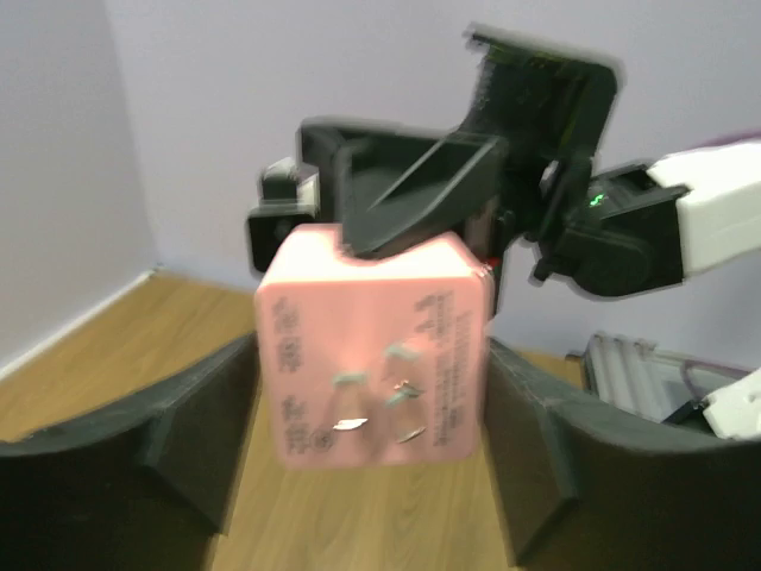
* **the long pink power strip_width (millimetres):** 59
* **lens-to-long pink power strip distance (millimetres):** 121
